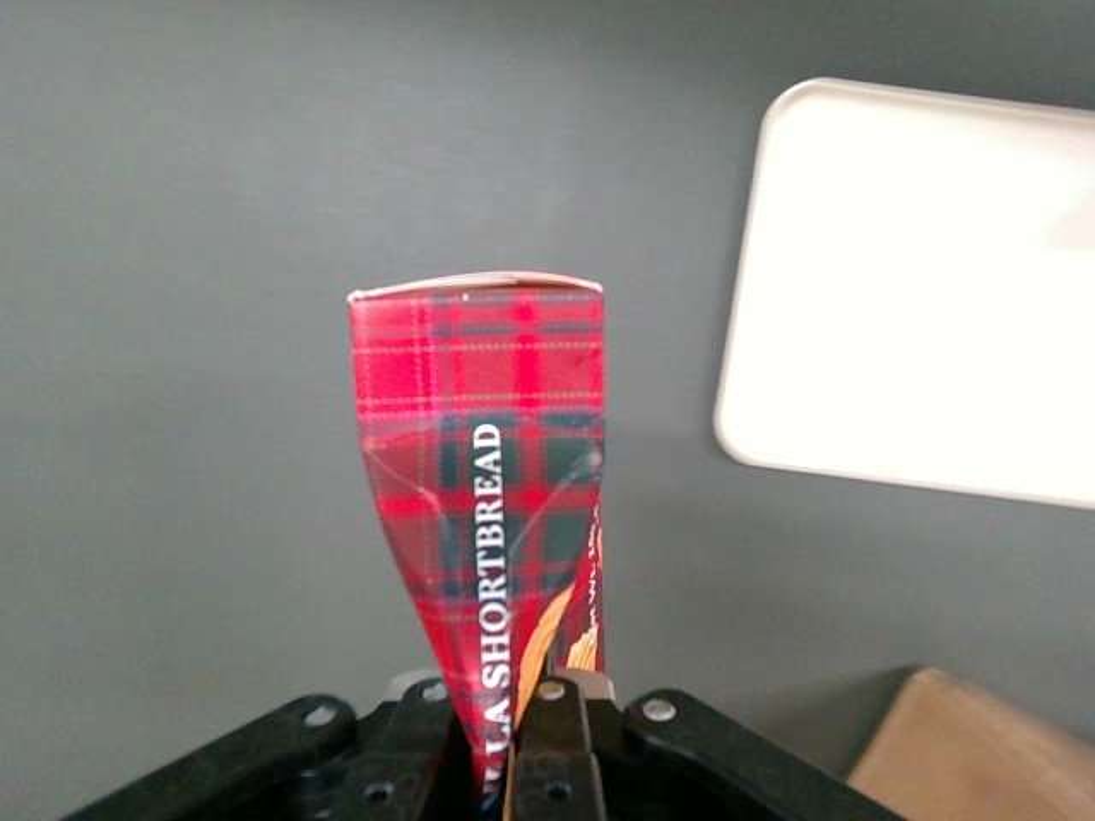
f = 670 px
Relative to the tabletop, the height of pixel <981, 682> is 0 mm.
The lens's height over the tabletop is 479 mm.
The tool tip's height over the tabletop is 325 mm.
